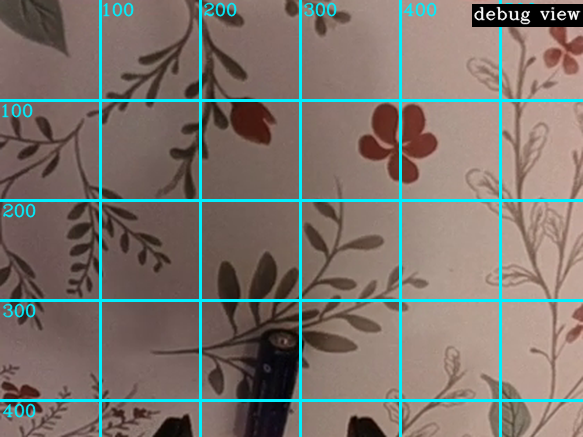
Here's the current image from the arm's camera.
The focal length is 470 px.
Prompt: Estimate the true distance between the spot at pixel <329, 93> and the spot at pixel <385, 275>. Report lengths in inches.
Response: Just about 1.7in.

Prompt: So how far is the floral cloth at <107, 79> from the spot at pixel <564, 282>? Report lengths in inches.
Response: It comes to 4.8in.

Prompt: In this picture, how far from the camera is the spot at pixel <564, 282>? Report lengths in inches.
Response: I'd estimate 4.4in.

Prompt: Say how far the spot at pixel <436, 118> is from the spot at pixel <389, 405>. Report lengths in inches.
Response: I'd say 3.0in.

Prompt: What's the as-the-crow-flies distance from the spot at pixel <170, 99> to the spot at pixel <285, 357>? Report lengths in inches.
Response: It's about 2.4in.

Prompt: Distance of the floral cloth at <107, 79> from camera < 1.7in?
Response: no

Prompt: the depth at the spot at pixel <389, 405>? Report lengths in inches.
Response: The depth is 4.8in.

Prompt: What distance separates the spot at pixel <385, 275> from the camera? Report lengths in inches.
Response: Roughly 4.3in.

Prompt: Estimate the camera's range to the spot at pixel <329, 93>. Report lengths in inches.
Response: Close to 3.7in.

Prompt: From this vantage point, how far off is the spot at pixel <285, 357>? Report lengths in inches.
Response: The camera is 4.1in from the spot at pixel <285, 357>.

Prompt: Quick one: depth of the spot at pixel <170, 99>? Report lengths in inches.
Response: 3.7in from the camera.

